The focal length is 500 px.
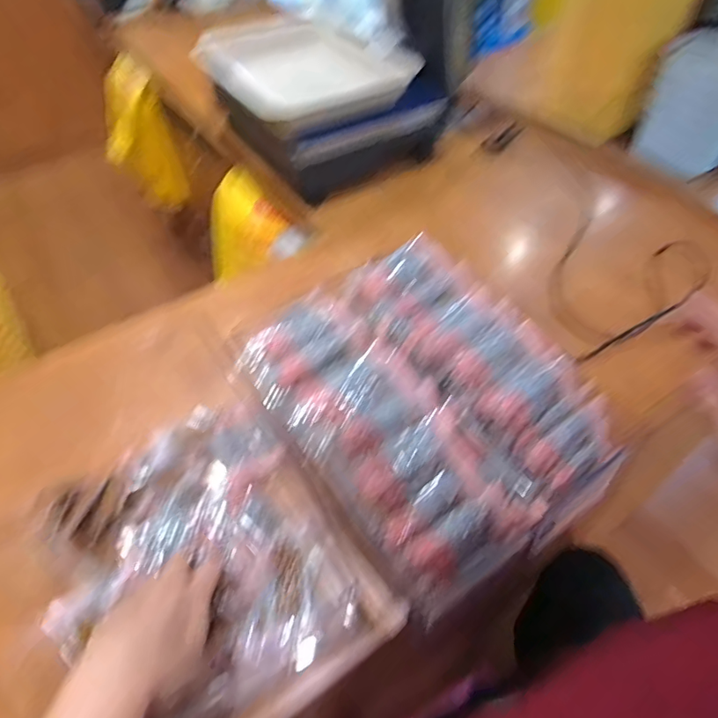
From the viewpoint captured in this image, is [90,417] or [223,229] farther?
[223,229]

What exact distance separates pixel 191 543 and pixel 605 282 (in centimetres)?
57.7

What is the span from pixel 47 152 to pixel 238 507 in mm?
2434

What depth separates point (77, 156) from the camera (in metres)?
2.26

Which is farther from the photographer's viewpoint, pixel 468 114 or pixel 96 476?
pixel 468 114

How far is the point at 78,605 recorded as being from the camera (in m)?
0.40

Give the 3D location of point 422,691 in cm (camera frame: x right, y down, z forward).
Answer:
(11.5, 60.1, 90.5)

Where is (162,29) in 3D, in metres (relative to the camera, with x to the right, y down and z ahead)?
(-0.520, -0.872, 1.324)

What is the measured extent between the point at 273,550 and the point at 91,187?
7.762 ft

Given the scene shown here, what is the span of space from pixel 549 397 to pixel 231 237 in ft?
2.88

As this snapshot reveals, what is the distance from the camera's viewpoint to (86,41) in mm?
2047

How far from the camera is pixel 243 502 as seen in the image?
1.525 feet

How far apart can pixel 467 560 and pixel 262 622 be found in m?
0.18

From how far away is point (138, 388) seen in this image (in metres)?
0.61

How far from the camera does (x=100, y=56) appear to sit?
207.6 cm

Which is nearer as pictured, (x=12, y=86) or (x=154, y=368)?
(x=154, y=368)

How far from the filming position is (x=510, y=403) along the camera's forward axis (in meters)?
0.38

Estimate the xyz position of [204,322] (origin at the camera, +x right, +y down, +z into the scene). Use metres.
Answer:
(-0.220, -0.052, 0.712)

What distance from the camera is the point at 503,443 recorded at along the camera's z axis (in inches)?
14.65

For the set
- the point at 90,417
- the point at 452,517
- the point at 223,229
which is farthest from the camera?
the point at 223,229

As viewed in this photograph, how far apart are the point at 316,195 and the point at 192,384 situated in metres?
0.47

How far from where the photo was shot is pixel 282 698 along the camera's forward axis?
374mm

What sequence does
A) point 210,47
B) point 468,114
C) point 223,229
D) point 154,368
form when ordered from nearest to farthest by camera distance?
point 154,368 → point 210,47 → point 468,114 → point 223,229
